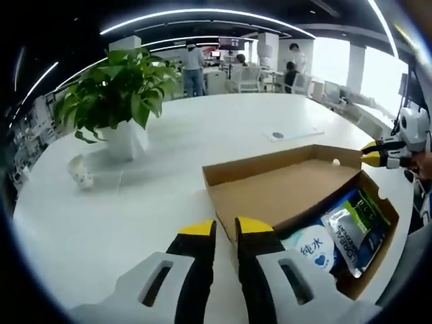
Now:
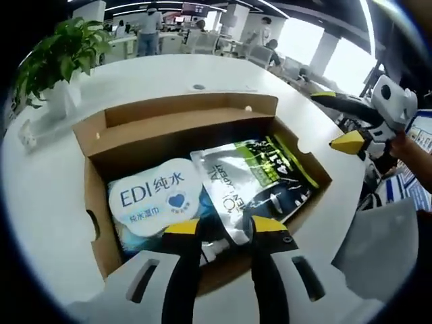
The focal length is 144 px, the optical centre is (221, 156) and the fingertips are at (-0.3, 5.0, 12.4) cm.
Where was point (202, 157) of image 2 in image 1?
[329, 221]
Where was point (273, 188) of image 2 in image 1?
[369, 234]
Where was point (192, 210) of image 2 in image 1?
[330, 264]
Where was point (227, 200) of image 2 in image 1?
[349, 251]
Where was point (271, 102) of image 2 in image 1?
[356, 155]
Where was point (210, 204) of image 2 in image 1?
[338, 255]
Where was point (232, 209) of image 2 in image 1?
[351, 256]
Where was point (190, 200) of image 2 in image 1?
[329, 258]
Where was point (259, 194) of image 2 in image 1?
[363, 241]
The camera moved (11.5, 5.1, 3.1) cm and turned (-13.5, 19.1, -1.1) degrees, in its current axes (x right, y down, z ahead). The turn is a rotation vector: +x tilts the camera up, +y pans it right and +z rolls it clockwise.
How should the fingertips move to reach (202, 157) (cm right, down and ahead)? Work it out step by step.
Match in image 1: (329, 221)
Lens distortion: too large to triangulate
Depth by eye ≈ 17.1 cm
Right of the camera = (x - centre x) · depth / focal length = (202 - 221) · 17.1 / 144 = -2.3 cm
Down from the camera = (y - centre y) · depth / focal length = (157 - 156) · 17.1 / 144 = 0.1 cm
Offset = (right, down, depth) - fingertips = (-2.3, 0.1, 17.1) - (-0.3, 5.0, 12.4) = (-2.0, -4.9, 4.7) cm
Between the fingers? no
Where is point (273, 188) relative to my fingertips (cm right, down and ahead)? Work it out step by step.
Match in image 1: (369, 234)
Lens distortion: too large to triangulate
Depth by eye ≈ 16.4 cm
Right of the camera ≈ 6.3 cm
Down from the camera ≈ 3.9 cm
Offset = (right, down, depth) - fingertips = (6.3, 3.9, 16.4) - (-0.3, 5.0, 12.4) = (6.6, -1.1, 4.0) cm
Between the fingers? no
